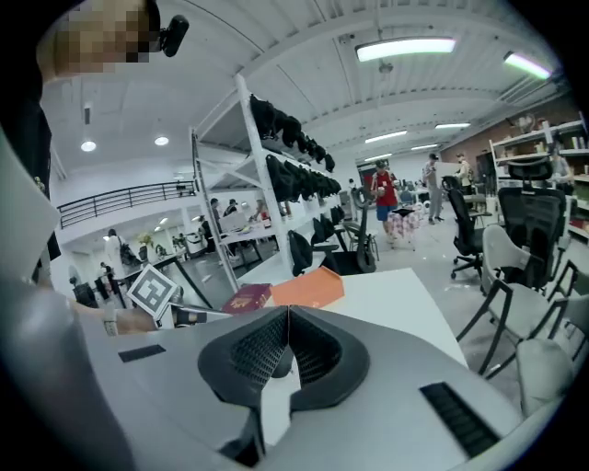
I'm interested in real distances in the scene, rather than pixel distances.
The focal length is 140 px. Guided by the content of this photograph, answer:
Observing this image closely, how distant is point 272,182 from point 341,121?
339.9 cm

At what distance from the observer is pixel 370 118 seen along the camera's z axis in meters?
2.576

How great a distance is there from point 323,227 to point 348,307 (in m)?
0.846

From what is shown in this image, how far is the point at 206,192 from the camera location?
0.939 metres

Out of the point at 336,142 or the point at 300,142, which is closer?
the point at 300,142

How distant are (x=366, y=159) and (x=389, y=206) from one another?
3285 mm

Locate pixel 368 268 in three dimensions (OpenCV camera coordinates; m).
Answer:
(0.696, 0.301, 1.160)

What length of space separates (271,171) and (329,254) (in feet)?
2.615

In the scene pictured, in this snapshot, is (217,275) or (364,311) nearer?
(364,311)

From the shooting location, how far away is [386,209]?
2.159 m

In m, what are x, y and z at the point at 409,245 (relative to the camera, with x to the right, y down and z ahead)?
(2.119, 0.180, 2.067)

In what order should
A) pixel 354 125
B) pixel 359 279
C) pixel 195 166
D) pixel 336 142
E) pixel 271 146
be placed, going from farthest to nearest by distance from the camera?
pixel 336 142 → pixel 354 125 → pixel 271 146 → pixel 195 166 → pixel 359 279

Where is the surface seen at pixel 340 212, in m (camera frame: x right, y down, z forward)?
(0.650, -0.315, 1.824)

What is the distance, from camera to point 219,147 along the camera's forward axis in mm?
1060

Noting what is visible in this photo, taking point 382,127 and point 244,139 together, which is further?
point 382,127

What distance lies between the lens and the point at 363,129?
3147mm

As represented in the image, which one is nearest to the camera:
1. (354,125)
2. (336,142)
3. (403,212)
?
(403,212)

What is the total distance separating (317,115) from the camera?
7.793 feet

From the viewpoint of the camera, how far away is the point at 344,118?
250.4 cm

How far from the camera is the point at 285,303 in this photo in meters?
0.419

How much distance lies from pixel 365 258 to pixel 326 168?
147.8 centimetres

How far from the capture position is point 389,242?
2383mm

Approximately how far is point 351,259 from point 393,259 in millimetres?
1106
